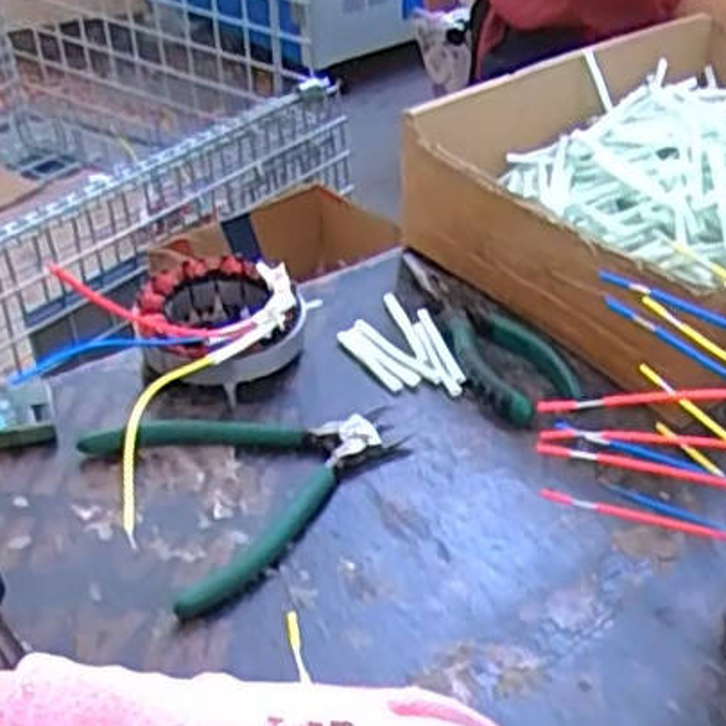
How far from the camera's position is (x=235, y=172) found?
1344mm

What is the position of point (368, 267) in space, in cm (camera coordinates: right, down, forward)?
(0.5, -5.8, 65.4)

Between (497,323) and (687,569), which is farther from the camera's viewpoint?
(497,323)

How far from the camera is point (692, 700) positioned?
1.368ft

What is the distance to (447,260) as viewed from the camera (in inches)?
26.12

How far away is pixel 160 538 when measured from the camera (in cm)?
48.7

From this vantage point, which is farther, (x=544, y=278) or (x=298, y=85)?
(x=298, y=85)

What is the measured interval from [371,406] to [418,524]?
3.28 inches

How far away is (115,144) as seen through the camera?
188.9 centimetres

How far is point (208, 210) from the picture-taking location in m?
1.336

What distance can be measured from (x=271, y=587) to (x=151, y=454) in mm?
105

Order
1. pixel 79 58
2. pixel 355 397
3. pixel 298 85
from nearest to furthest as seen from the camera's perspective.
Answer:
1. pixel 355 397
2. pixel 298 85
3. pixel 79 58

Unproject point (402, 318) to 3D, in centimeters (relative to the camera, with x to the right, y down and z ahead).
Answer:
(2.5, -2.6, 62.2)

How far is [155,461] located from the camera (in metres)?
0.530

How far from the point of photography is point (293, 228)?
135.0cm

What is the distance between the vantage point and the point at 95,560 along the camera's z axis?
478 millimetres

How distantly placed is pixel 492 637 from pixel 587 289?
0.206 m

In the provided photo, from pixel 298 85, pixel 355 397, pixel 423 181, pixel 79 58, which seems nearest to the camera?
pixel 355 397

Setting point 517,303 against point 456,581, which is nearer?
point 456,581

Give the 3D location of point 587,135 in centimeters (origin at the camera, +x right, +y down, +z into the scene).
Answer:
(15.1, -15.3, 69.9)

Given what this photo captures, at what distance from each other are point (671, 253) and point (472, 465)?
205mm

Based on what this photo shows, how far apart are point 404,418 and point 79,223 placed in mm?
696

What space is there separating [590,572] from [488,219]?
0.228 meters
